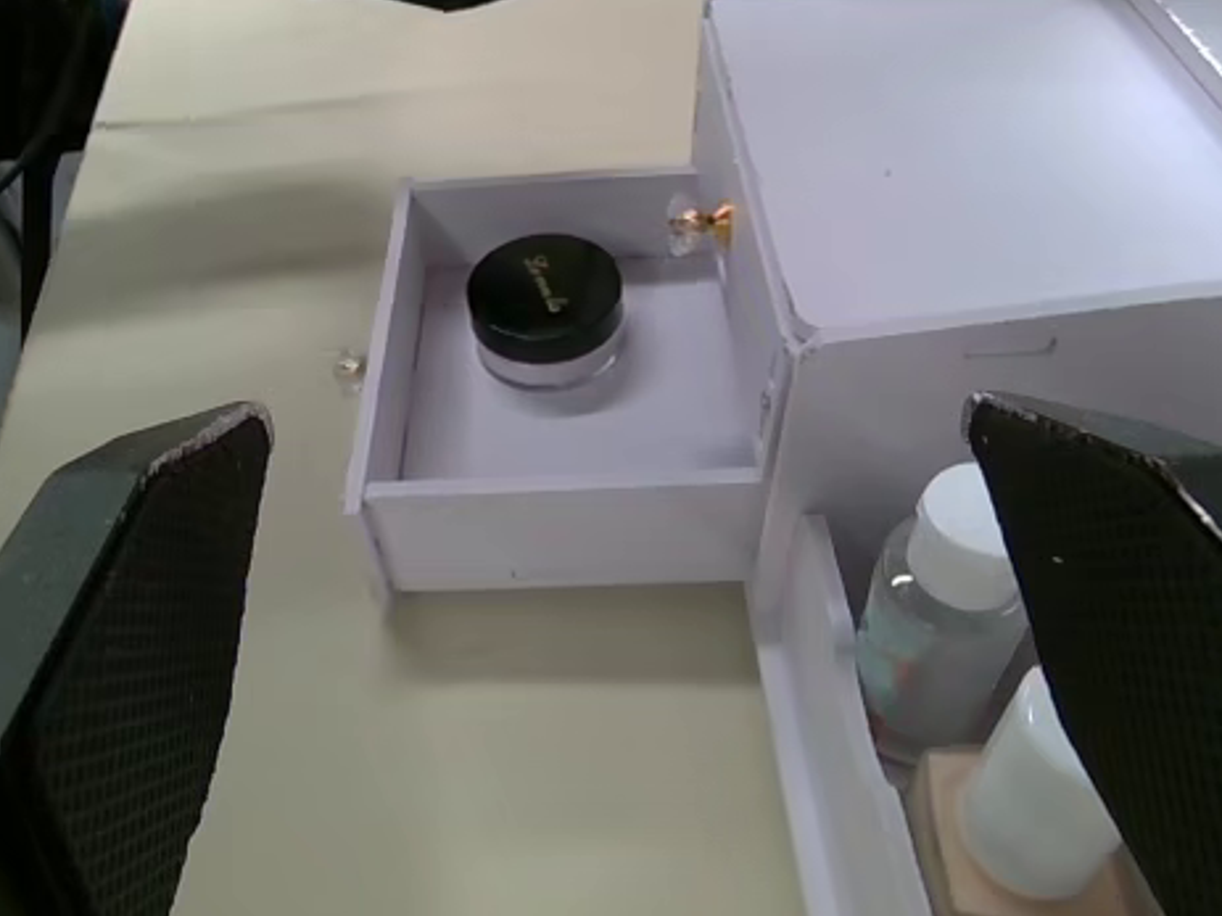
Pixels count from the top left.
How wide does the black-lidded compact at pixel (547, 291) measure?
=> 2.0 in
distance from camera to the black-lidded compact at pixel (547, 291)?
=> 13.8 in
